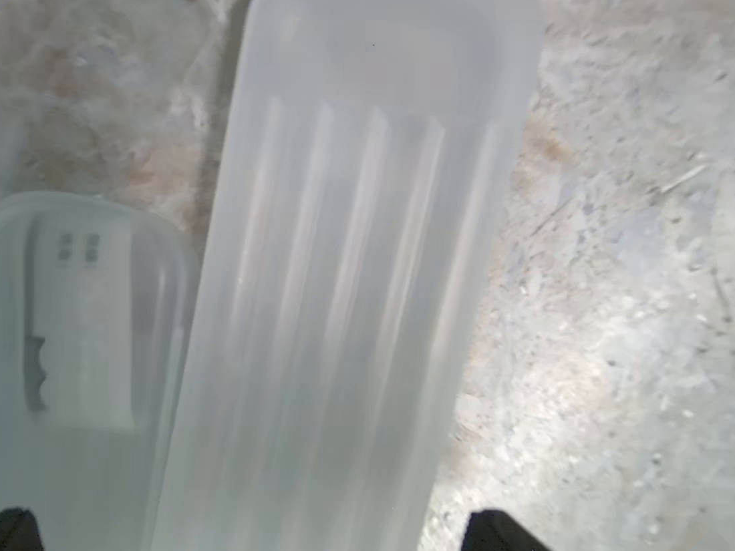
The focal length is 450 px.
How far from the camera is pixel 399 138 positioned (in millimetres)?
144

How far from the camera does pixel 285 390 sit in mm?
145

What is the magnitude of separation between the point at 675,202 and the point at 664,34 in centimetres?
4.2

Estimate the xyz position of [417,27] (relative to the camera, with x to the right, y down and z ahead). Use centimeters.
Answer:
(1.3, -6.9, 14.1)

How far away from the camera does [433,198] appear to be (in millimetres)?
145

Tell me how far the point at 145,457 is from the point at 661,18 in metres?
0.19

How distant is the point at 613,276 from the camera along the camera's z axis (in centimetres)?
14.7

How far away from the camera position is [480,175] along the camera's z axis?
0.14 metres

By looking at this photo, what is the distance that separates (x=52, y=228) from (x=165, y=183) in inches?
1.70

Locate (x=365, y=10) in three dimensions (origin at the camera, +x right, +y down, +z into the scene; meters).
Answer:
(-0.002, -0.076, 0.141)

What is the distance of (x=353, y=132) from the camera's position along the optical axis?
14.3 cm

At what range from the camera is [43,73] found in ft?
0.45

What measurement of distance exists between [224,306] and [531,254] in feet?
0.30

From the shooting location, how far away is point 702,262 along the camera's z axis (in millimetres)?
147

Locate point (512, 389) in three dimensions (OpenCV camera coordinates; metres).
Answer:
(0.040, 0.032, 0.149)

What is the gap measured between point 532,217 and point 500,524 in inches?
3.19

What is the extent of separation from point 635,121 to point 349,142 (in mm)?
76

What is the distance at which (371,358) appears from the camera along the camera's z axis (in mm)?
146
